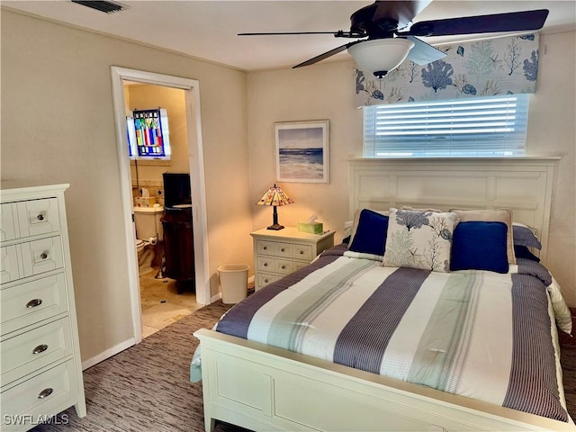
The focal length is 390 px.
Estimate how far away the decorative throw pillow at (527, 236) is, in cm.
293.2
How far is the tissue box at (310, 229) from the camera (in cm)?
381.6
